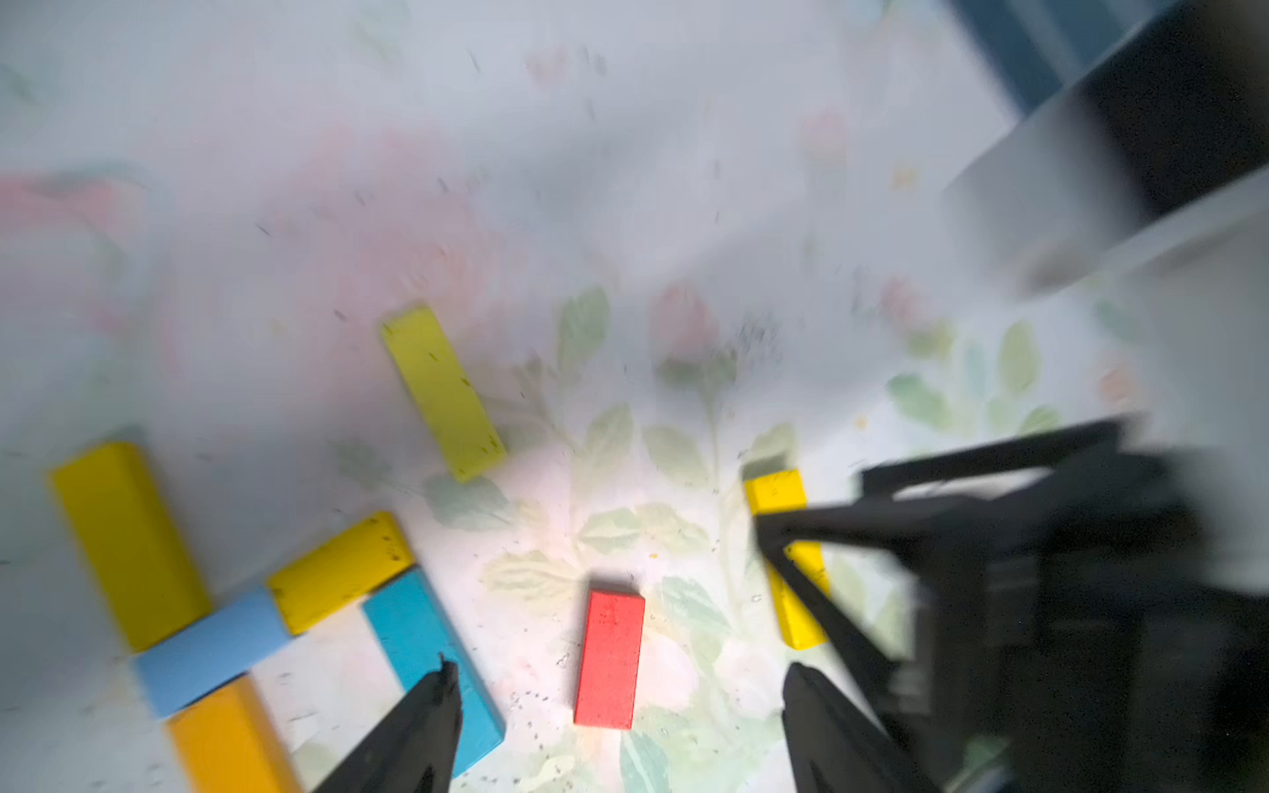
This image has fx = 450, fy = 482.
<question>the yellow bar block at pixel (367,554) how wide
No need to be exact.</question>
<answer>3 centimeters.</answer>
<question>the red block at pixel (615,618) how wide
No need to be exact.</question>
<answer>3 centimeters.</answer>
